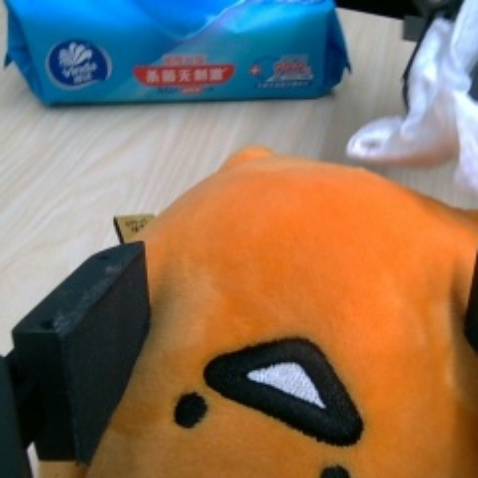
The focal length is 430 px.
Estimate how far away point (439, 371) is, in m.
0.088
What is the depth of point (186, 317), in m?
0.090
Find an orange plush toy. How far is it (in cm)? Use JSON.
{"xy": [309, 373], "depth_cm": 8.4}
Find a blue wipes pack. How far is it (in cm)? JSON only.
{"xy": [104, 50], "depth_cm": 24.9}
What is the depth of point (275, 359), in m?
0.085
